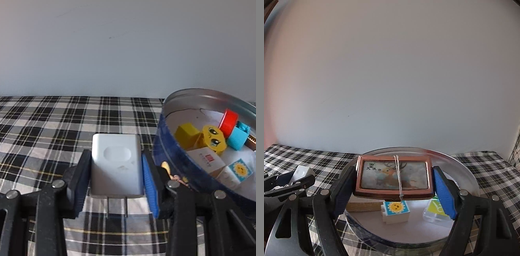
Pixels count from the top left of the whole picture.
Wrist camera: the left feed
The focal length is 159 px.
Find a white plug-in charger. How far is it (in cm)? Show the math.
Location: (115, 165)
Opposite edges: (91, 165), (141, 166)
Size in the image = sqrt((141 - 91)^2 + (166 - 165)^2) = 50 px
True size: about 3.4 cm
Distance = focal length * true size / size in the image = 159 * 3.4 / 50 = 10.8 cm
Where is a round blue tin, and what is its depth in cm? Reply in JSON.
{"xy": [175, 165], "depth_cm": 15.0}
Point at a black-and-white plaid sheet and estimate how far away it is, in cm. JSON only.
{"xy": [4, 134], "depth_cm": 23.6}
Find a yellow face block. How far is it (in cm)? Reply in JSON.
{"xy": [213, 139], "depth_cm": 20.0}
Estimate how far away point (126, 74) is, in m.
0.350
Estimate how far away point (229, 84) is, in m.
0.364
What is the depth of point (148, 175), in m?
0.090
